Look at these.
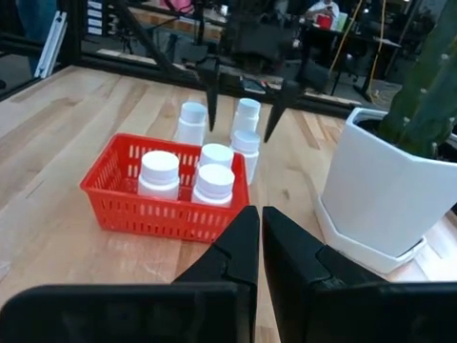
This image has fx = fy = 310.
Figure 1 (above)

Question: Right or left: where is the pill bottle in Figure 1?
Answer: Left

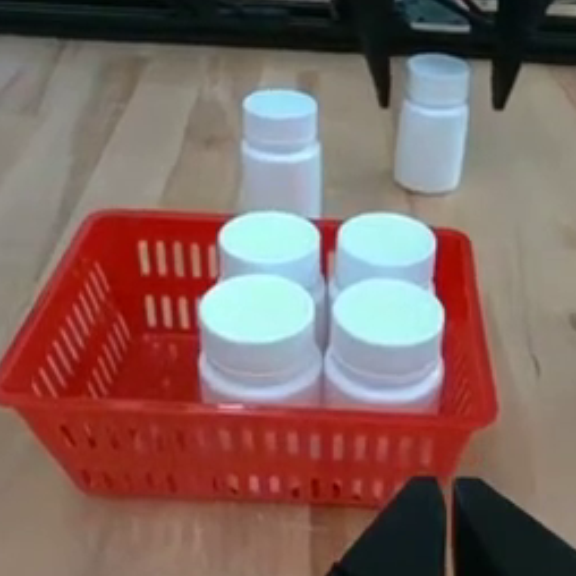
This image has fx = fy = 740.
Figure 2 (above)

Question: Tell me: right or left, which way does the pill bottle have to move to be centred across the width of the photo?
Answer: Left

